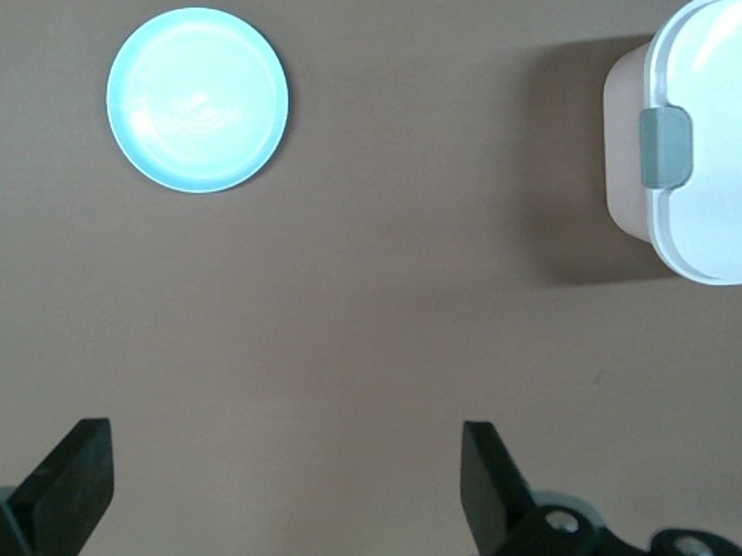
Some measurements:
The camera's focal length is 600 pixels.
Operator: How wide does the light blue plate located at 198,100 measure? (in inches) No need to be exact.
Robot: around 7 inches
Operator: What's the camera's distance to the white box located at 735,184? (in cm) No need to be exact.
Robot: around 48 centimetres
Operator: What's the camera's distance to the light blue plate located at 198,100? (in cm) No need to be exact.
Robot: around 62 centimetres
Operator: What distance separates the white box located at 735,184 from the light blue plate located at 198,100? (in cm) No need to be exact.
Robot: around 49 centimetres
